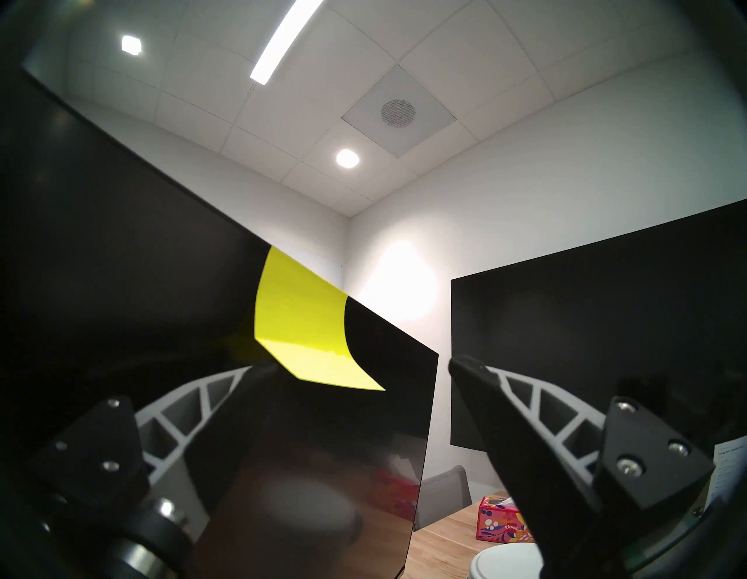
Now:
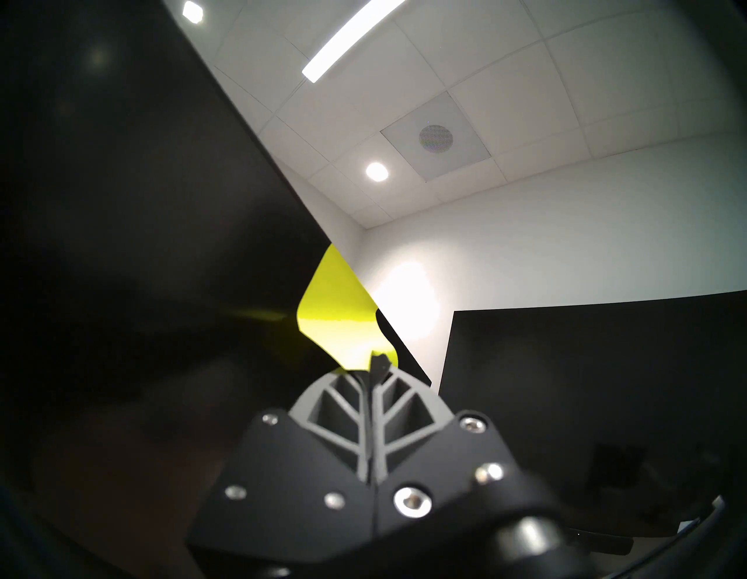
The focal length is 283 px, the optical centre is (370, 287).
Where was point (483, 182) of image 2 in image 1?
[454, 147]
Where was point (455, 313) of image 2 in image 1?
[453, 282]
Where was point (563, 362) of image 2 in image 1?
[566, 307]
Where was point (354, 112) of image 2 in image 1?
[311, 105]
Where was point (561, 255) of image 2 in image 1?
[545, 203]
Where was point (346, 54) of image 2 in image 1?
[290, 50]
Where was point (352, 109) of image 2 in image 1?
[308, 102]
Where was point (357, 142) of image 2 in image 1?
[321, 134]
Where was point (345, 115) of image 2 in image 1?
[303, 110]
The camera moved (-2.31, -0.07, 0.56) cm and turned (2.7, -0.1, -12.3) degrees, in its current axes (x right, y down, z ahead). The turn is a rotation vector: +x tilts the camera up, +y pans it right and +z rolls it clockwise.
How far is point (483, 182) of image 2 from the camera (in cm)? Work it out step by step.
Same point in image 1: (454, 147)
Lens distortion: small
With the camera's turn undone = (454, 147) rotated by (-2.7, 0.1, 12.3) degrees = (479, 184)
Shift in x = 479 − 483 = -4 px, too small to triangulate
Depth by eye ≈ 220.6 cm
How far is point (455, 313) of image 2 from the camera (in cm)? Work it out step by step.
Same point in image 1: (453, 282)
Lens distortion: small
With the camera's turn undone = (453, 282) rotated by (-2.7, 0.1, 12.3) degrees = (451, 313)
Shift in x = 451 − 455 = -4 px, too small to triangulate
Depth by eye ≈ 173.3 cm
